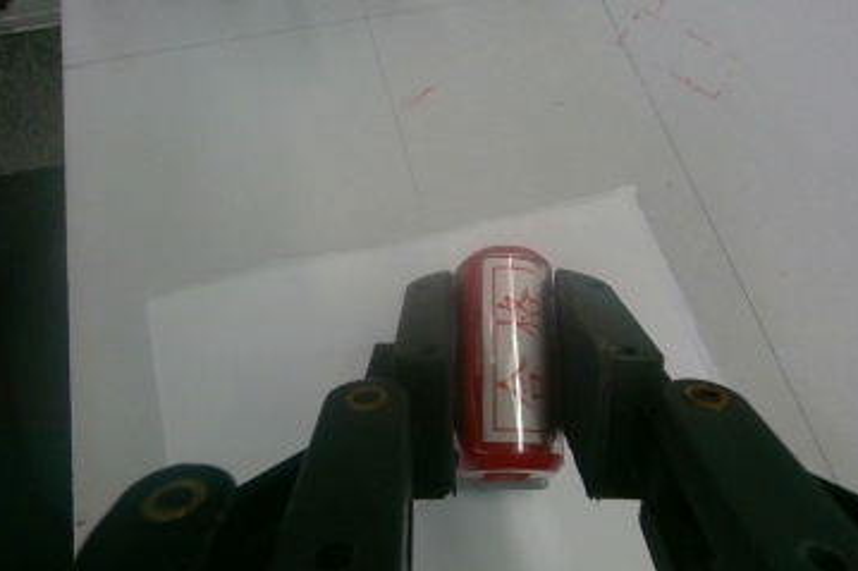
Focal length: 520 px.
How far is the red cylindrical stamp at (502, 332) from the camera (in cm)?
8.9
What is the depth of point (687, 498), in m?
0.062
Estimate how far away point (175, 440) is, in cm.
13.7
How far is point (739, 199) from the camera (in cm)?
17.5
